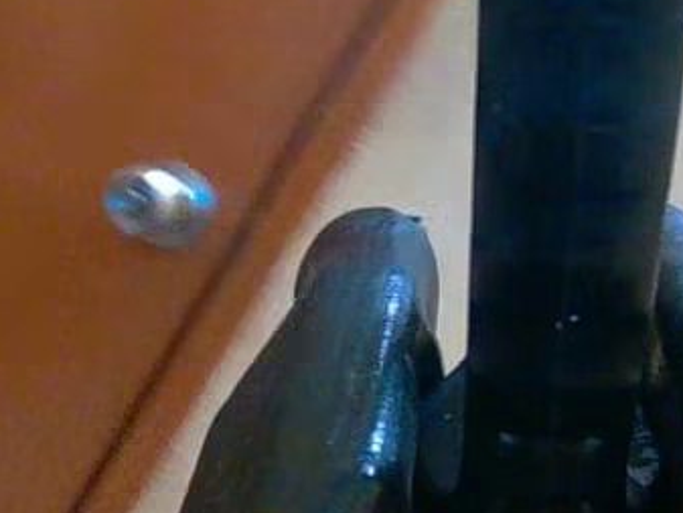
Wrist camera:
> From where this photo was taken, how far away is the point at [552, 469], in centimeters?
6.5 cm
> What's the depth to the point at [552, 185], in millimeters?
58 mm
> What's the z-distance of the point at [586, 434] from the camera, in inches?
2.5 in
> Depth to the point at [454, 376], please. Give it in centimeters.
7.4 cm
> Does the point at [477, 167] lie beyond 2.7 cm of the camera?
yes
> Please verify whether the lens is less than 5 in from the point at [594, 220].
yes
